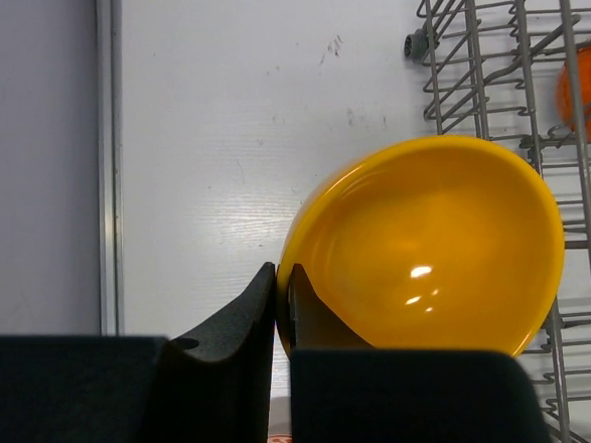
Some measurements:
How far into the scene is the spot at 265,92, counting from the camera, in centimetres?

Looks like 44.9 cm.

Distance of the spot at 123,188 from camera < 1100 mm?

yes

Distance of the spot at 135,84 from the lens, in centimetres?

Looks like 44.9 cm.

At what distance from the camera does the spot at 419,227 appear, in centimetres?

Depth: 18.3 cm.

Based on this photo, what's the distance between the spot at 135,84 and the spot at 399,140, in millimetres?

Around 307 mm.

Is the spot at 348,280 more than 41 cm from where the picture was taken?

no

